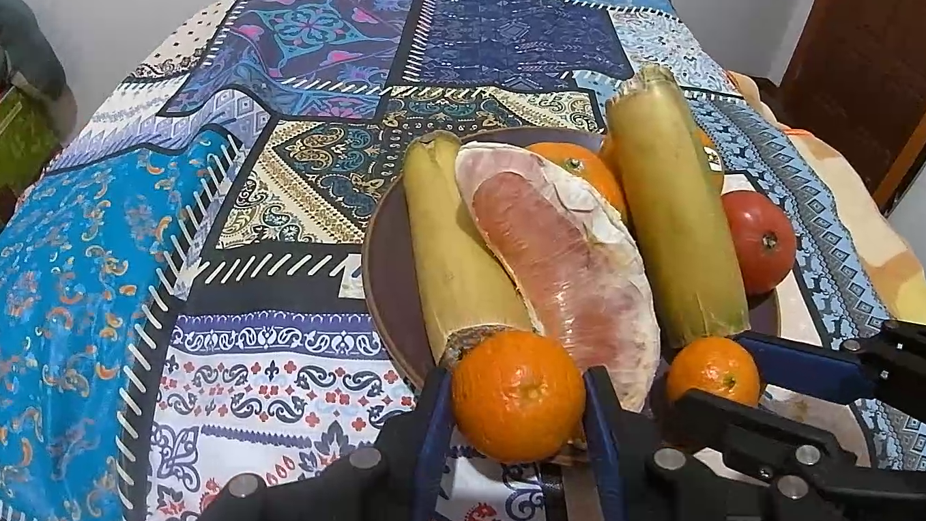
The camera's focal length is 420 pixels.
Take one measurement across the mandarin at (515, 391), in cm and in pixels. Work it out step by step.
Actual size: about 3.8 cm
Edges: (501, 326), (532, 462)
Apparent size = sqrt((532 - 501)^2 + (462 - 326)^2) = 139 px
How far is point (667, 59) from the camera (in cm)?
38.0
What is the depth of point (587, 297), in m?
0.135
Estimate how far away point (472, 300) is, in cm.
12.5
